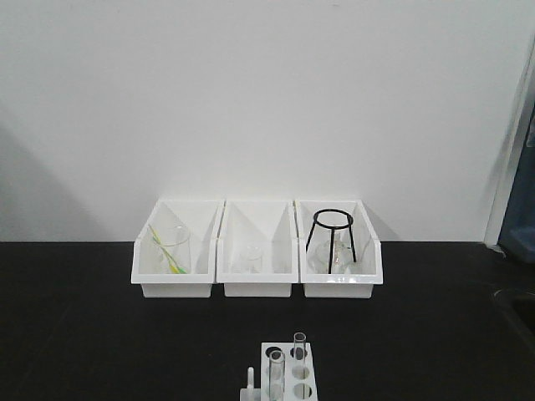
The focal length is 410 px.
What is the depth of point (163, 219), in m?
0.944
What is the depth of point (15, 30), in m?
0.801
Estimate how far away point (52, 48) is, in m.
0.824
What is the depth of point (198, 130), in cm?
88.8
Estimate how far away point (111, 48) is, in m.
0.827
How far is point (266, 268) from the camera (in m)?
0.898
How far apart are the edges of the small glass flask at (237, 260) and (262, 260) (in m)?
0.057
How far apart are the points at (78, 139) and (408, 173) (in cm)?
74.0
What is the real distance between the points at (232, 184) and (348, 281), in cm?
34.5
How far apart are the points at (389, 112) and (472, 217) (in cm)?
33.9
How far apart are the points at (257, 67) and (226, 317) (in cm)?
49.5
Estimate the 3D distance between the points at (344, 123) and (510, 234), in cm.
46.2
